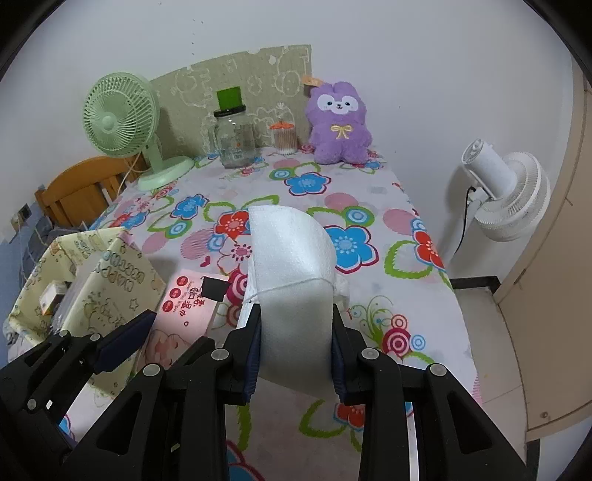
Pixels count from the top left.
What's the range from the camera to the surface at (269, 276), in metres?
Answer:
0.108 metres
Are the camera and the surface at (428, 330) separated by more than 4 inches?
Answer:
yes
